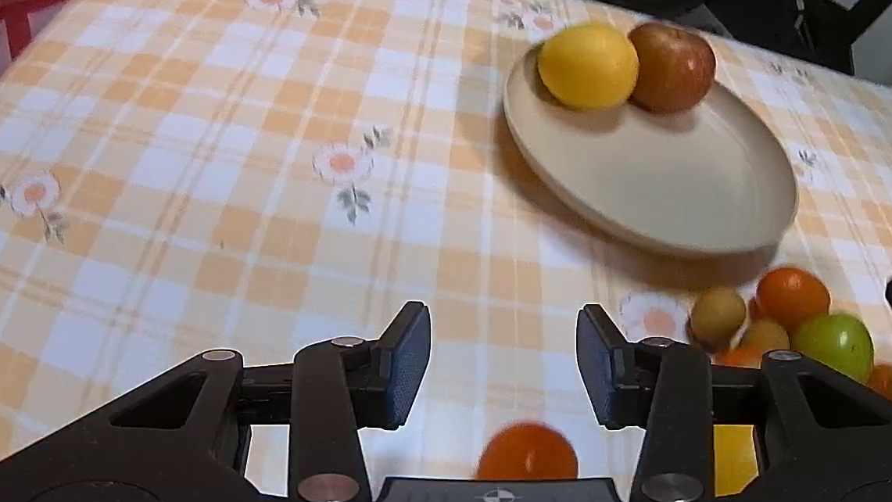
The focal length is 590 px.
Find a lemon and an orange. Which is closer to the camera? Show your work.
Lemon: pixel (588, 66), depth ≈ 34.3 cm
Orange: pixel (792, 296), depth ≈ 26.7 cm
Comparison: 26.7 < 34.3
Closer: orange
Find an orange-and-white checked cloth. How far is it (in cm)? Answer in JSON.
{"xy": [253, 145], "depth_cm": 29.0}
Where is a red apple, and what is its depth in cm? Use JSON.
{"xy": [675, 59], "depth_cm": 36.3}
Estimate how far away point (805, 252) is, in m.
0.34
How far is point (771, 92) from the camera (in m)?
0.48
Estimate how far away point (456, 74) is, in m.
0.38
